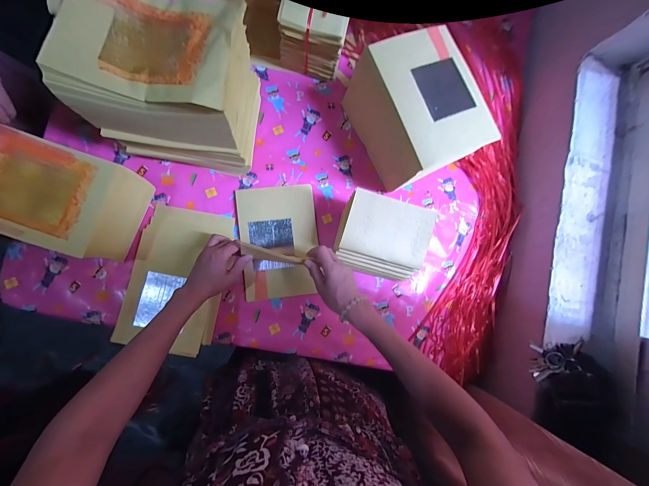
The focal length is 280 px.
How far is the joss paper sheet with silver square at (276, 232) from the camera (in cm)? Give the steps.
Edges: (278, 186), (278, 298)
Real span ~ 23.4 cm
Apparent span = 298 - 186 = 112 px
Distance = focal length * real span / apparent span = 280 * 23.4 / 112 = 58.5 cm
